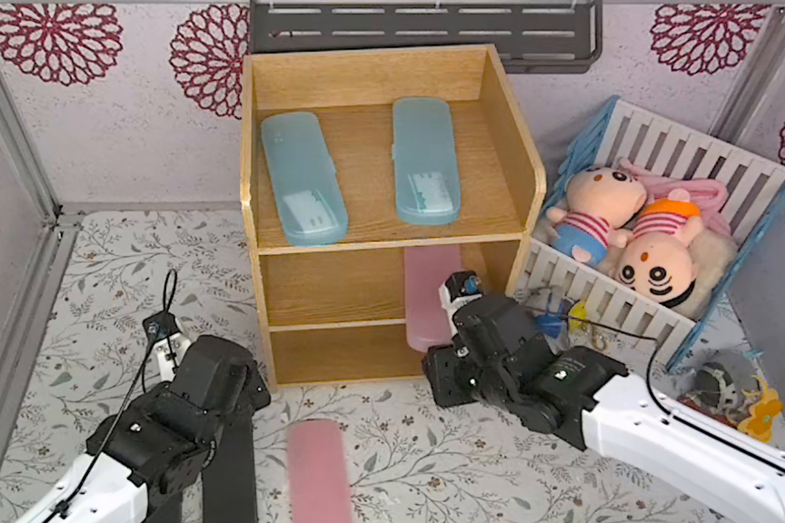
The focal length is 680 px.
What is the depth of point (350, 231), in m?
0.766
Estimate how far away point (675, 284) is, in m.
0.965
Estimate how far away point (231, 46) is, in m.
1.041
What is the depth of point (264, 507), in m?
0.893
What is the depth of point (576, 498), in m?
0.898
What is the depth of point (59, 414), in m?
0.979
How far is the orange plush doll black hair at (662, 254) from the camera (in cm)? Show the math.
Physical span ≈ 14.4 cm
Endpoints: (625, 287), (698, 220)
Span in the image = √((698 − 625)² + (287 − 220)²) = 99 px
Distance = focal length × physical span / span in the image = 680 × 14.4 / 99 = 98.9 cm
